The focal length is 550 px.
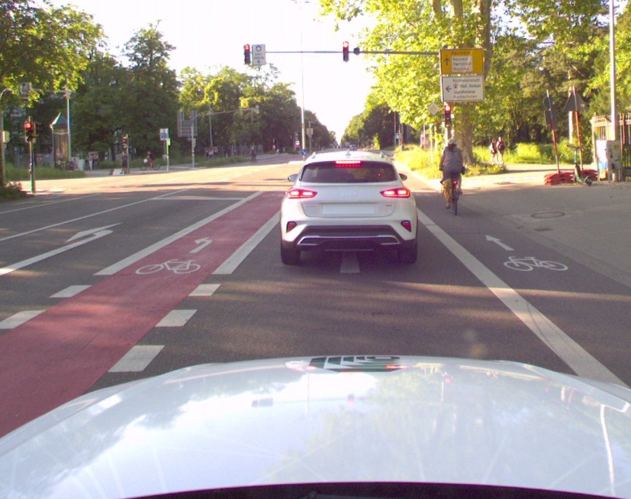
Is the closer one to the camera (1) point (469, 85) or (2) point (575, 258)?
(2) point (575, 258)

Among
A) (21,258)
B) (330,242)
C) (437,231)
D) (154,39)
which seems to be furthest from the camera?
(154,39)

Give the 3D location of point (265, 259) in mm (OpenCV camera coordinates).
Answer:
(-673, 95, 7849)

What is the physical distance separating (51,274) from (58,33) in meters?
17.6

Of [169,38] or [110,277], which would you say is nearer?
[110,277]

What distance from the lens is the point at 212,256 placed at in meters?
8.11

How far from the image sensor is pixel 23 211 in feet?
53.0

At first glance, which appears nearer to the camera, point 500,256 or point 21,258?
point 500,256

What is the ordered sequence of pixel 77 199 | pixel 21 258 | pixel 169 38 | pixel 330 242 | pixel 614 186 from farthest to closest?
pixel 169 38, pixel 77 199, pixel 614 186, pixel 21 258, pixel 330 242

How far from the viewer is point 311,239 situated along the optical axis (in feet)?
23.2

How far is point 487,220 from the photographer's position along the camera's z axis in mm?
11392

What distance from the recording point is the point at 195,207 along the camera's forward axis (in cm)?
1492

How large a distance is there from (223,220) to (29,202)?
1149 centimetres

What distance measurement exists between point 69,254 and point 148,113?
196ft

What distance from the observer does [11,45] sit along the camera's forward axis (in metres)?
19.3

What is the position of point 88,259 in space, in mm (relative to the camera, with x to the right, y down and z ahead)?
(-3226, 86, 8299)

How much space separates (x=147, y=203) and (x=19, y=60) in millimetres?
10987

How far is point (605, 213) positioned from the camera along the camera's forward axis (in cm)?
1066

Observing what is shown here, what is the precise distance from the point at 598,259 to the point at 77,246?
7849 millimetres

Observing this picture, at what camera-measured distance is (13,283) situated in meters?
6.99

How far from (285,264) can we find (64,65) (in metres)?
20.7

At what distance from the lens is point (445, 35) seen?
72.9ft

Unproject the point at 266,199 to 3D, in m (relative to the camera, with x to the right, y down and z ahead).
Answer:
(-1.43, -1.54, 16.75)
